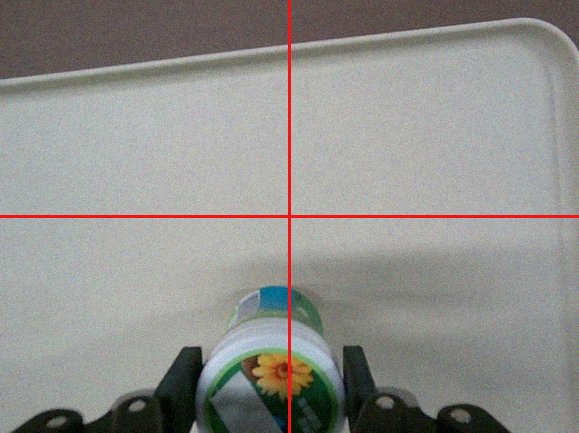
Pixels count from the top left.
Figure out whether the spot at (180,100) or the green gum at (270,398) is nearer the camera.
The green gum at (270,398) is the nearer one.

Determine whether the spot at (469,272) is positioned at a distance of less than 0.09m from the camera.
No

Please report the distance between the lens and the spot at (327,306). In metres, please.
Around 0.233m.

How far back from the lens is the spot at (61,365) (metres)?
The camera is 0.238m from the spot at (61,365).

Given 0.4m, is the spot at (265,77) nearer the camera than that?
Yes

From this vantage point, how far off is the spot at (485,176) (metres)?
It's 0.228m away.

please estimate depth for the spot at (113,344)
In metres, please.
Roughly 0.236m from the viewpoint.

